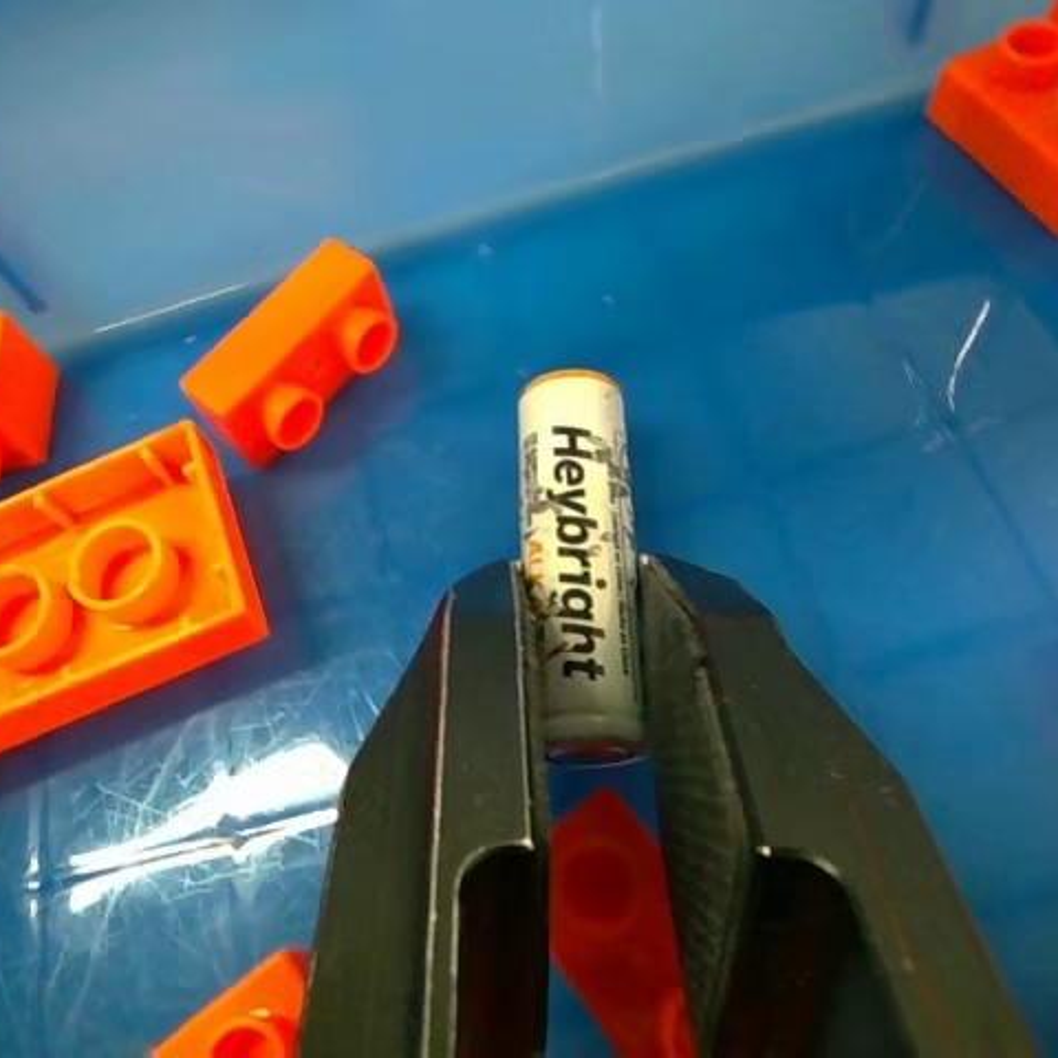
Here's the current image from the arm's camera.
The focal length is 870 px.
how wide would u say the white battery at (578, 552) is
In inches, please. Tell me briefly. Edge to edge, the white battery at (578, 552) spans 0.5 in.
